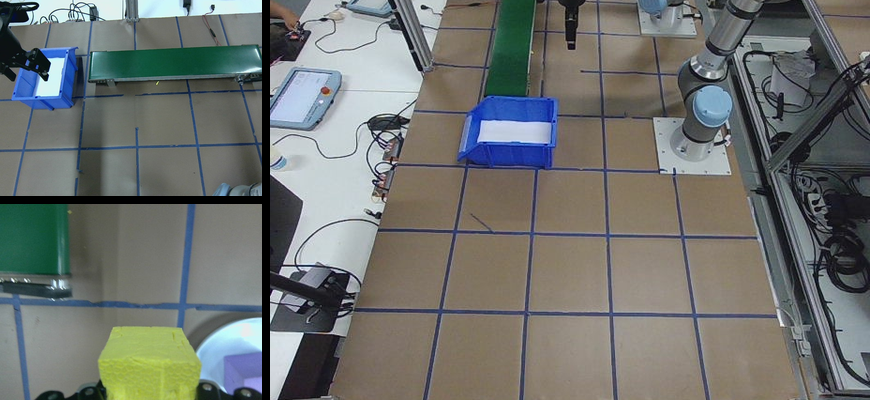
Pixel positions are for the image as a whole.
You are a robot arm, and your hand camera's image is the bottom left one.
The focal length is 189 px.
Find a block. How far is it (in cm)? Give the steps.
Position in the image: (149, 362)
Endpoints: (98, 363), (200, 363)
Span in the image = 200 − 98 = 102 px
Real span ≈ 5.8 cm
Distance from the camera = focal length × real span / span in the image = 189 × 5.8 / 102 = 10.7 cm
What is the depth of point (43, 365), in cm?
30.2
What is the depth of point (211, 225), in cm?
25.0
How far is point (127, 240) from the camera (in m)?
0.254
